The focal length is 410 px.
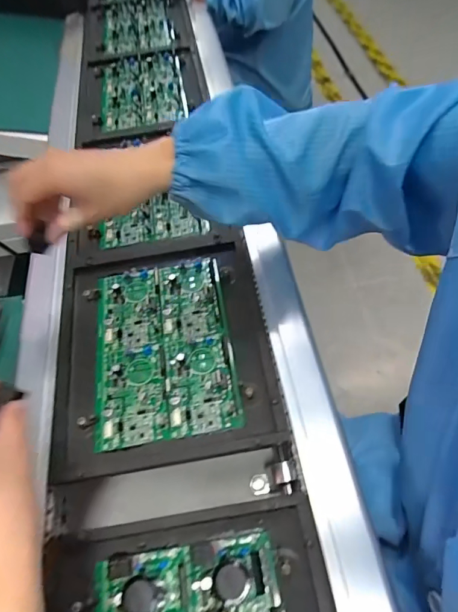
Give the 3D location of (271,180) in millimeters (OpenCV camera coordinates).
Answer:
(39, -116, 377)

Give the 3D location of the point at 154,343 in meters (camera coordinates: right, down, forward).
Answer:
(-0.085, 0.043, 0.465)

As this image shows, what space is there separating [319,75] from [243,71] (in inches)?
46.83

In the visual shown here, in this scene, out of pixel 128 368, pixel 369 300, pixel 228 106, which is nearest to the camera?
pixel 228 106

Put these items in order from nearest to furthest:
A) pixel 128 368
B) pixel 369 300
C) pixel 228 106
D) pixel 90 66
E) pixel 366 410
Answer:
pixel 228 106
pixel 128 368
pixel 90 66
pixel 366 410
pixel 369 300

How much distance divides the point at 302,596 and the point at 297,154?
14.94 inches

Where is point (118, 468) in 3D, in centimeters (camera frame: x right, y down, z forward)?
(-10.6, 15.6, 39.1)

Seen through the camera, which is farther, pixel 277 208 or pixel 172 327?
pixel 172 327

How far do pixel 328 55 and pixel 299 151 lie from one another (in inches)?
80.88

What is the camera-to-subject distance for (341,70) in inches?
80.42

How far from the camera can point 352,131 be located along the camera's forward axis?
378mm

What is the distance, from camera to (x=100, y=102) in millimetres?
740

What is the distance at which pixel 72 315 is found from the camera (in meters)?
0.49

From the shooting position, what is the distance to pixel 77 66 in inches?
30.26

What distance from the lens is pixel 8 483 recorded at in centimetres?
23.2

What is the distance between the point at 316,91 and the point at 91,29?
1402 mm

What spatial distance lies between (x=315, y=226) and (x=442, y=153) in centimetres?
14.2

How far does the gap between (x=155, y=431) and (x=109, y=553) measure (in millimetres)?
109

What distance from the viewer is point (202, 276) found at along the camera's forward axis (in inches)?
20.23

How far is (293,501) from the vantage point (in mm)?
359

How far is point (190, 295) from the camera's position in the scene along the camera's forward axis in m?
0.50

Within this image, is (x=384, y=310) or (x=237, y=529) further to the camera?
(x=384, y=310)

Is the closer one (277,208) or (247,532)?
(247,532)
